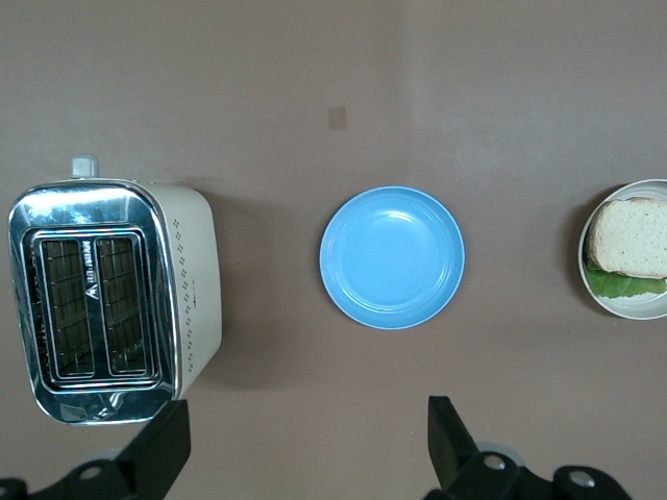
> To aim at the toaster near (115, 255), where should the TCP go, across and up or down?
A: right: 8.4 inches; down: 1.6 inches B: left: 8.4 inches; up: 1.6 inches C: left: 8.4 inches; down: 1.6 inches D: right: 8.4 inches; up: 1.6 inches
B
> To aim at the blue plate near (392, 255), where should the TCP go, across and up or down?
A: left: 3.4 inches; down: 1.0 inches B: right: 3.4 inches; down: 1.0 inches C: left: 3.4 inches; up: 1.0 inches D: right: 3.4 inches; up: 1.0 inches
D
> How far is the toaster from where the picture was taken?
A: 15.8 inches B: 7.5 inches C: 3.6 inches
A
> How much more forward travel do the fingers need to be level with the blue plate?
A: 16.1 inches B: 3.9 inches C: 7.9 inches
A
